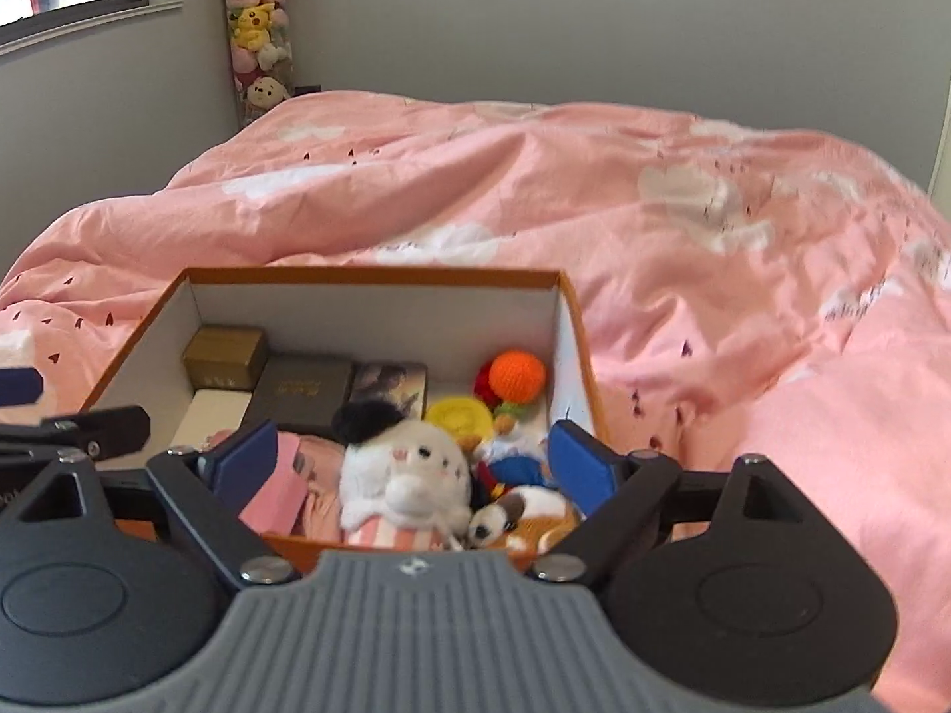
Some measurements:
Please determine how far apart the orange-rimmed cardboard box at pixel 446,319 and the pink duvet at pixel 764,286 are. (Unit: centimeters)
~38.9 centimeters
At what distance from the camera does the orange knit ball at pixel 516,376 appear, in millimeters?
~360 millimeters
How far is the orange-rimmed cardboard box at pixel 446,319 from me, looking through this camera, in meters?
~0.374 meters
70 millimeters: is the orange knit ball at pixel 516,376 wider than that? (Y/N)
N
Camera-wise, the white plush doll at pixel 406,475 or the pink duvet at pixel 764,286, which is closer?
the white plush doll
